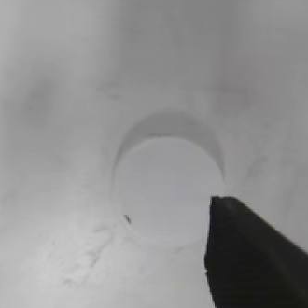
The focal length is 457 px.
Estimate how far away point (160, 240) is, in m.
0.156
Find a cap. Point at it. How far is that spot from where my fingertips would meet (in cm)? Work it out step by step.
Where the fingertips would meet: pixel (93, 233), depth ≈ 12.1 cm
Cap: pixel (167, 176), depth ≈ 15.2 cm
Forward = object depth - fingertip depth = 15.2 - 12.1 = 3.1 cm
Right of the fingertips ≈ 2.4 cm
Down from the fingertips ≈ -1.3 cm
Total distance = √(forward² + right² + down²) = √(3.1² + 2.4² + (-1.3)²) = 4.1 cm
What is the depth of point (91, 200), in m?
0.155
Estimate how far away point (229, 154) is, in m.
0.150
